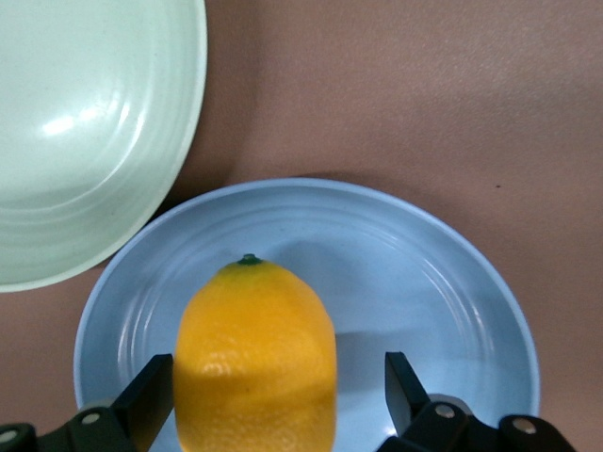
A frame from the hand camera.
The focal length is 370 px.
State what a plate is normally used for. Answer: A plate is normally used for holding or serving food.
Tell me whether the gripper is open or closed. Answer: It is open.
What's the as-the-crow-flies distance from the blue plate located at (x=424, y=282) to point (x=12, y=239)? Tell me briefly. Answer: approx 18 centimetres
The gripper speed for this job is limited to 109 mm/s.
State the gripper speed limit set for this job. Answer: The gripper speed limit is 109 mm/s.
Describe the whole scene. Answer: A yellow lemon-like fruit sits on a light blue plate, with two black gripper fingers reaching in from the bottom edge. Part of a pale green plate with nothing visible on it is at the upper left. Both plates rest on a plain brown surface.
